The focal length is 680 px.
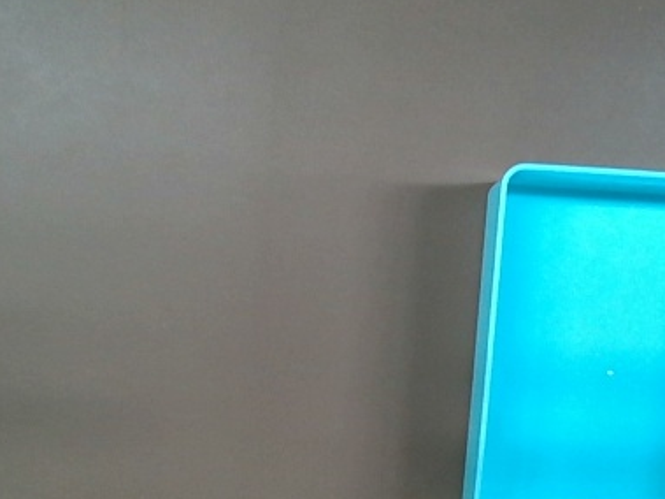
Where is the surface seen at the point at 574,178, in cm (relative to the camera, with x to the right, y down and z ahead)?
(16.3, -4.7, 45.1)

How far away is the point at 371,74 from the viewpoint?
0.53 meters

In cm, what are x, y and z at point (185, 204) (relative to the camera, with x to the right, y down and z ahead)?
(-11.4, -3.4, 54.5)

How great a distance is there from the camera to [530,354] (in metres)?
0.54

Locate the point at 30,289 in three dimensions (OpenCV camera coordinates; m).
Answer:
(-0.240, 0.033, 0.557)

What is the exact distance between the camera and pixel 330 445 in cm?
55.5

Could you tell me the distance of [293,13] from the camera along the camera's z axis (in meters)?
0.53

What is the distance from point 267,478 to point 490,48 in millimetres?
388

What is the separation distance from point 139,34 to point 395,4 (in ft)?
0.63

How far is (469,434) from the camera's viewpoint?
1.796ft

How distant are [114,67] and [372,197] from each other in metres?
0.22

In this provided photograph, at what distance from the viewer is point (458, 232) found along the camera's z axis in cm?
53.5

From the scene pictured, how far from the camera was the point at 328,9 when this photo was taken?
1.729 ft

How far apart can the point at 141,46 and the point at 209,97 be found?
0.06 metres

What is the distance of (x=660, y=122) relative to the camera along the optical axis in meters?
0.52

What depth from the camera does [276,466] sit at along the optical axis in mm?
560

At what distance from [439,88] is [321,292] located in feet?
0.59

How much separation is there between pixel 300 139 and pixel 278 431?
236 mm
